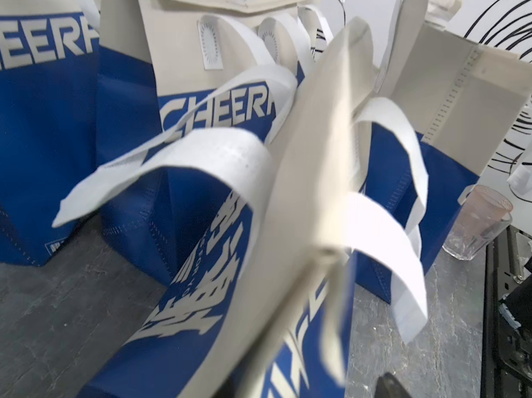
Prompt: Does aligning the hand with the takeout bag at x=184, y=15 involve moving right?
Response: No

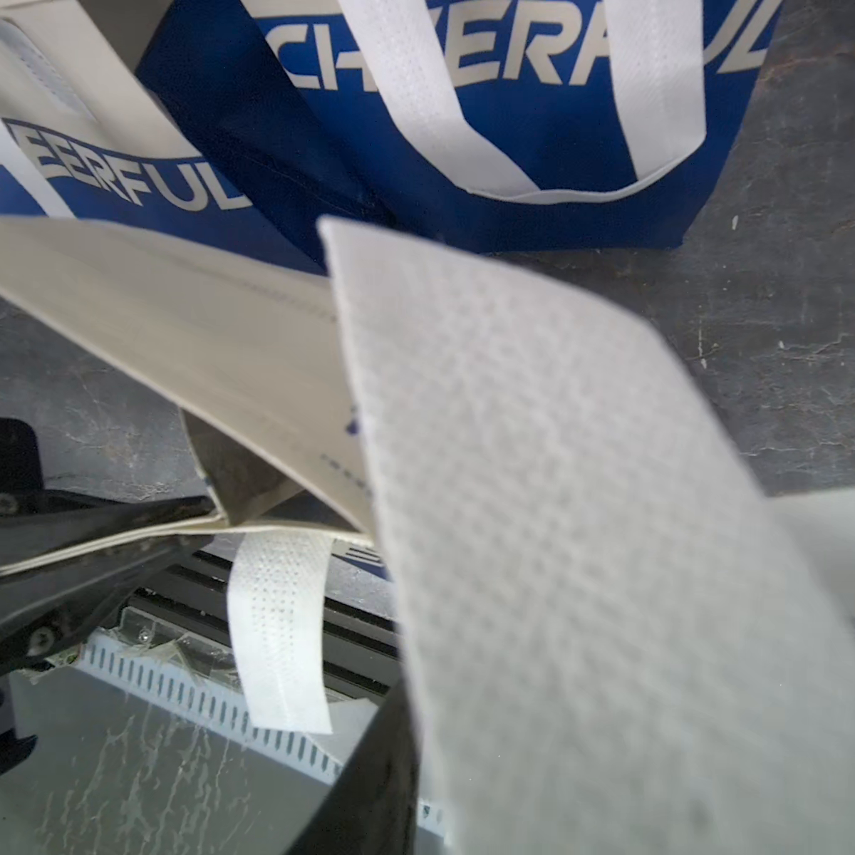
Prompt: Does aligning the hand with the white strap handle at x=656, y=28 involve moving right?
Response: Yes

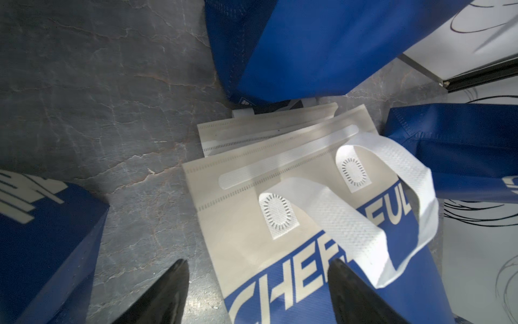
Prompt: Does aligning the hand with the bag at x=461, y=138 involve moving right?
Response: Yes

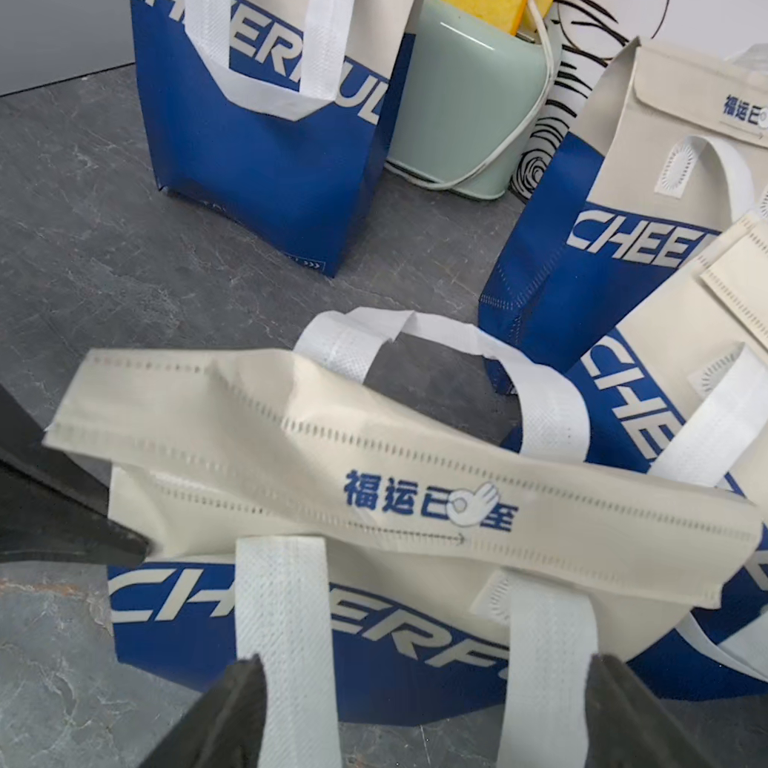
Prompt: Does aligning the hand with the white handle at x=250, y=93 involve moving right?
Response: No

